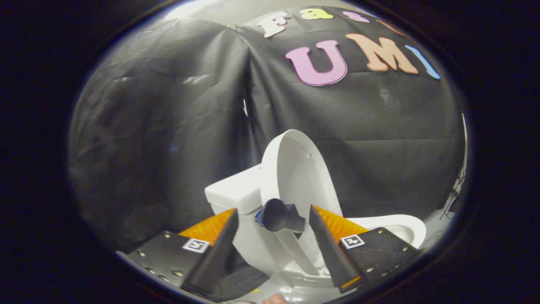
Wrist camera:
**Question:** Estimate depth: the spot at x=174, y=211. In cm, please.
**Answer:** 40.9 cm

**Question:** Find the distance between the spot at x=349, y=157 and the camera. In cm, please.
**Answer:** 60.8 cm

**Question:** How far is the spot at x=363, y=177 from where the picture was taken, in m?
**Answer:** 0.583 m

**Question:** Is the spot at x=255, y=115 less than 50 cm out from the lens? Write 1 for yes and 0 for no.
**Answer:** 0

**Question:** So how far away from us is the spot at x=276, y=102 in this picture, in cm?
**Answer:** 71.4 cm

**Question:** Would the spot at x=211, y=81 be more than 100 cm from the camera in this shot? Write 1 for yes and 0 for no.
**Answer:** 0

